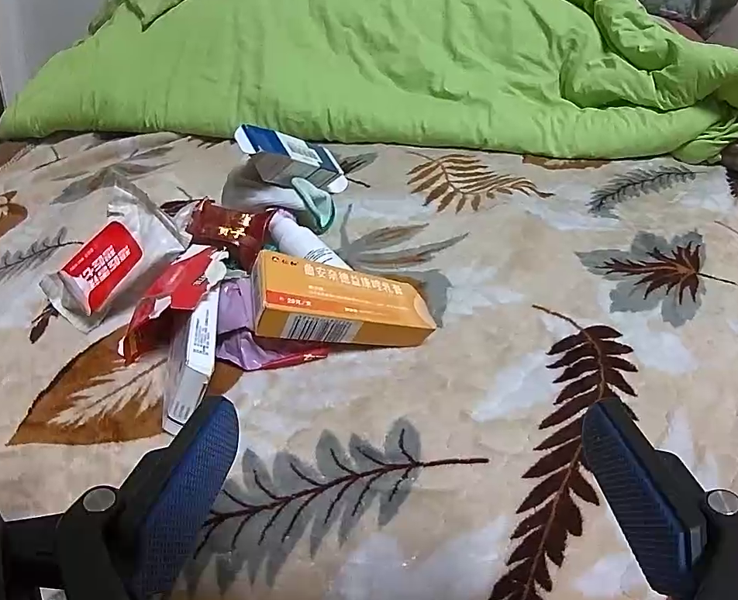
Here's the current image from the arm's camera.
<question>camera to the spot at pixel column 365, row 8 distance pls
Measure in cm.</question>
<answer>around 60.3 cm</answer>
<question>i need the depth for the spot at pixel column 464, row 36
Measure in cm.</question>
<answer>around 60.4 cm</answer>
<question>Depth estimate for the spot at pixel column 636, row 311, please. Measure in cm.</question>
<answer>around 30.9 cm</answer>
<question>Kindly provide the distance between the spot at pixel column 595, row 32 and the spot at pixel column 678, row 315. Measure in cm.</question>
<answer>around 52.3 cm</answer>
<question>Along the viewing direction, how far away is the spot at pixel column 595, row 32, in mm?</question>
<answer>around 587 mm</answer>
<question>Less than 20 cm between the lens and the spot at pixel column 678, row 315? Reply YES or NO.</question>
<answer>NO</answer>
